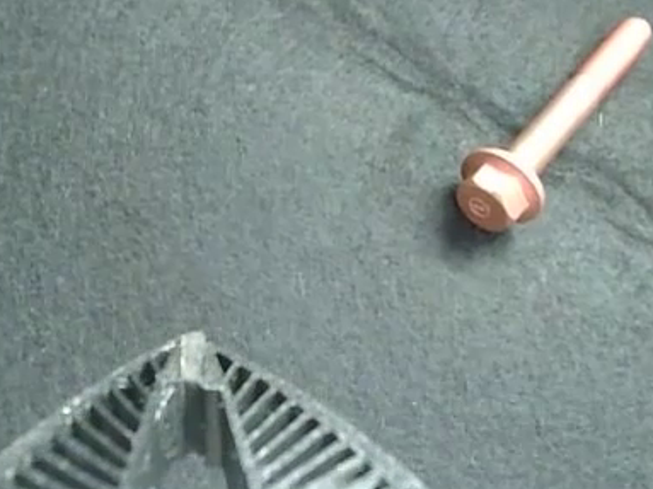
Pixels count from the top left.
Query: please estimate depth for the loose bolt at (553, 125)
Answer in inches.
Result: about 7.0 inches
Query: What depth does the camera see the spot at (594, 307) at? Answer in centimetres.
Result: about 17.4 centimetres
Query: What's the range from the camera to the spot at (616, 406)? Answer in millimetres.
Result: about 167 millimetres
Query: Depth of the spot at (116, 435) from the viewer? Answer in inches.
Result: about 3.8 inches
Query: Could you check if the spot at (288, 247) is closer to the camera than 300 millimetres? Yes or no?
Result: yes
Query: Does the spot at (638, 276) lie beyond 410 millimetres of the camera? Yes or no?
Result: no
